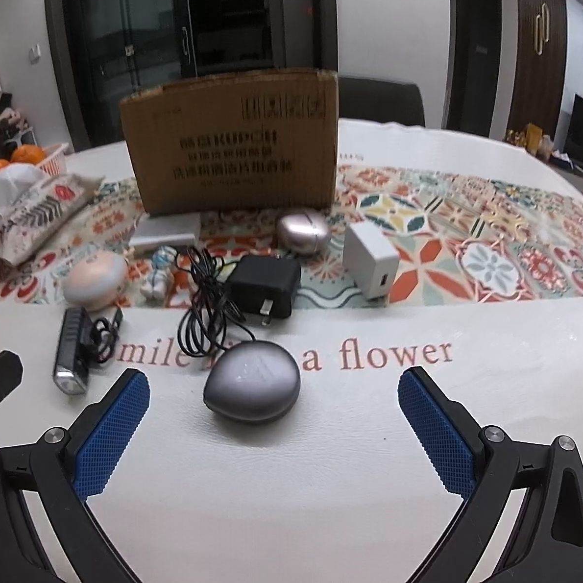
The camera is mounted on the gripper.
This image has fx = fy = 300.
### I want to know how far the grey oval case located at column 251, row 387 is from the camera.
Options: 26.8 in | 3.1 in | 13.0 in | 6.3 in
6.3 in

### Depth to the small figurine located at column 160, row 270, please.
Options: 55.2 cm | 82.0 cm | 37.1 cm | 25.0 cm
25.0 cm

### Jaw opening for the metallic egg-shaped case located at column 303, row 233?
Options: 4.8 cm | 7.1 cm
4.8 cm

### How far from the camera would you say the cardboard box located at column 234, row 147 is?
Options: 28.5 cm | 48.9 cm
28.5 cm

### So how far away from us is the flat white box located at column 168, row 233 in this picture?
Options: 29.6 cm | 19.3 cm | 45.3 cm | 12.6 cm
29.6 cm

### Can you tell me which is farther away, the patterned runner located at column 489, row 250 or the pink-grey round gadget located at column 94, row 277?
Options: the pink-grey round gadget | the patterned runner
the patterned runner

